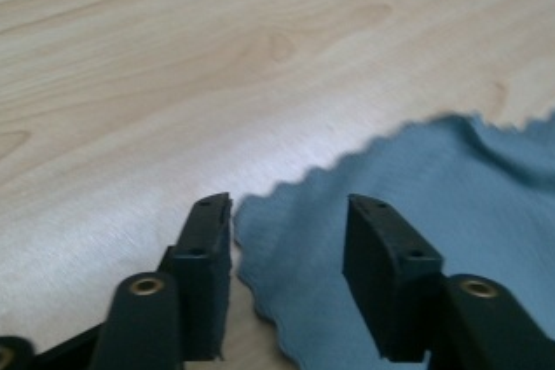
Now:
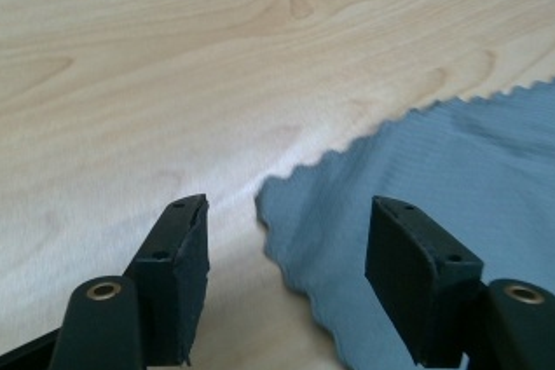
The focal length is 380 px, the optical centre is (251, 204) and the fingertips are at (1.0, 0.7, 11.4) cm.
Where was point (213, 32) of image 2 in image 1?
[183, 86]
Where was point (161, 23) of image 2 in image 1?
[125, 80]
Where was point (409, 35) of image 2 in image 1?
[406, 71]
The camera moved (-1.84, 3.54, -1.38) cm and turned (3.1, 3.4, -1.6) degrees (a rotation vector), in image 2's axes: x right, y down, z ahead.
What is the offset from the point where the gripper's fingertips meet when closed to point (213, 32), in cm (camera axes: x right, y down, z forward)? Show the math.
In image 1: (183, 86)
Lens distortion: small
Without the rotation = (183, 86) rotated by (-3.1, -3.4, 1.6) degrees = (164, 105)
Disparity in y = 105 − 32 = 73 px
Pixels from centre = 105 − 204 = -99 px
Depth = (focal length × move down − pixels from centre × move ahead) ÷ disparity = (380 × 3.54 − (-99) × (-1.38)) ÷ 73 = (1345.2 − 136.62) ÷ 73 = 1208.58 ÷ 73 = 16.6 cm
Right of the camera = (x − centre x) × depth ÷ focal length = (213 − 251) × 16.6 ÷ 380 = -1.7 cm
Down from the camera = (y − centre y) × depth ÷ focal length = (32 − 204) × 16.6 ÷ 380 = -7.5 cm
From the fingertips = (right, down, depth) − fingertips = (-1.7, -7.5, 16.6) − (1.0, 0.7, 11.4) = (-2.7, -8.2, 5.2) cm
Between the fingers? no
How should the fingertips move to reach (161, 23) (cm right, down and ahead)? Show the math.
In image 1: (125, 80)
Lens distortion: small
Without the rotation = (125, 80) rotated by (-3.1, -3.4, 1.6) degrees = (105, 96)
Disparity in y = 96 − 23 = 73 px
Pixels from centre = 96 − 204 = -108 px
Depth = (focal length × move down − pixels from centre × move ahead) ÷ disparity = (380 × 3.54 − (-108) × (-1.38)) ÷ 73 = (1345.2 − 149.04) ÷ 73 = 1196.16 ÷ 73 = 16.4 cm
Right of the camera = (x − centre x) × depth ÷ focal length = (161 − 251) × 16.4 ÷ 380 = -3.9 cm
Down from the camera = (y − centre y) × depth ÷ focal length = (23 − 204) × 16.4 ÷ 380 = -7.8 cm
From the fingertips = (right, down, depth) − fingertips = (-3.9, -7.8, 16.4) − (1.0, 0.7, 11.4) = (-4.9, -8.5, 5.0) cm
Between the fingers? no
